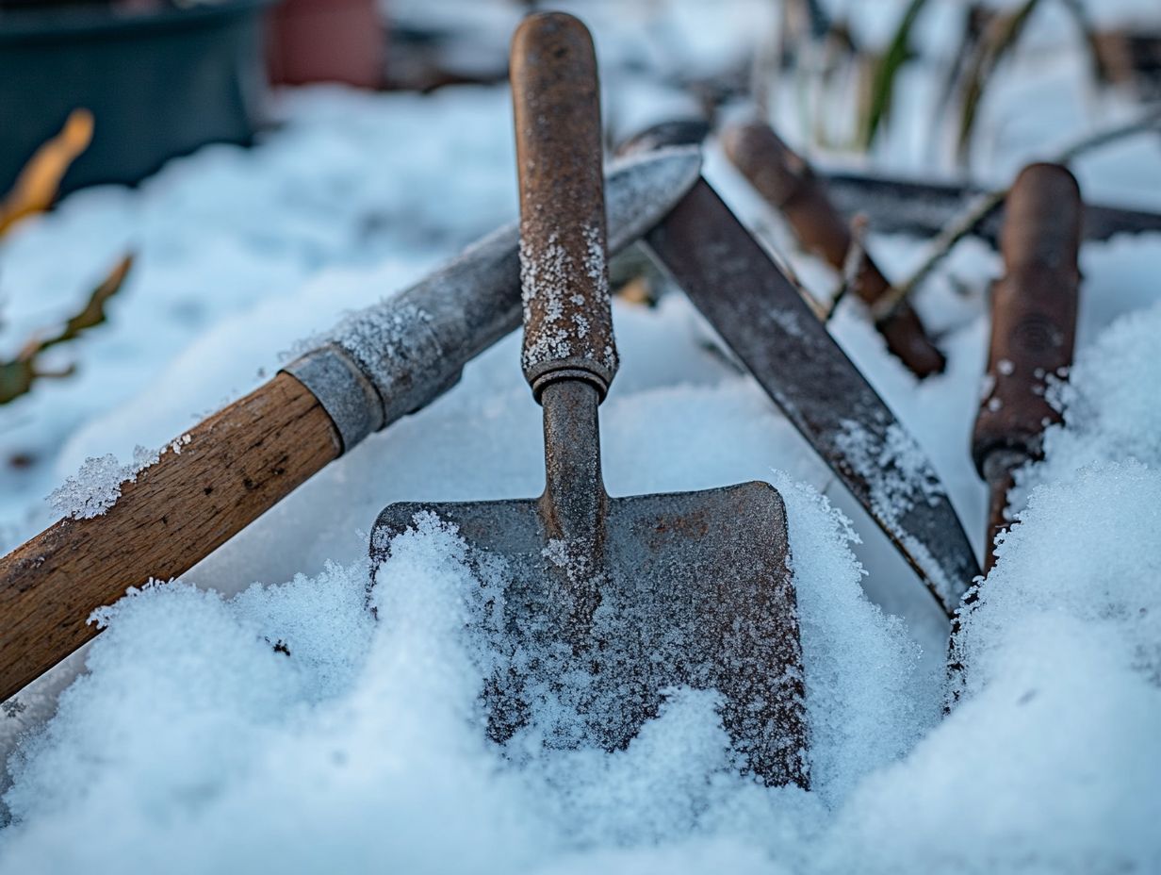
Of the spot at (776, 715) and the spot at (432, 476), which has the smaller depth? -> the spot at (776, 715)
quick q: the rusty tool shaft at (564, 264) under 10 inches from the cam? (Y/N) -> N
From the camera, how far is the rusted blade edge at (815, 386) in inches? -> 17.3 inches
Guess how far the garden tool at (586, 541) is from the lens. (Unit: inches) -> 15.5 inches
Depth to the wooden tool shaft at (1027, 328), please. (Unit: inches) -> 17.5 inches
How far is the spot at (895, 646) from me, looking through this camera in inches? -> 15.3 inches
